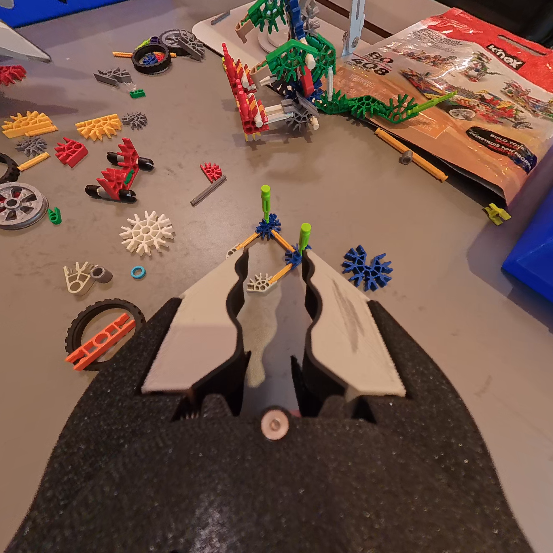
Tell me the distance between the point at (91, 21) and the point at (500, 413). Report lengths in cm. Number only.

58.5

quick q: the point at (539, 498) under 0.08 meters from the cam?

no

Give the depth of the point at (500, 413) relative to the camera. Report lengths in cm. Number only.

14.7

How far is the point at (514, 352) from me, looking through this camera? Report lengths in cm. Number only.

16.3

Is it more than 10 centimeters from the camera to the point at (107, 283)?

yes

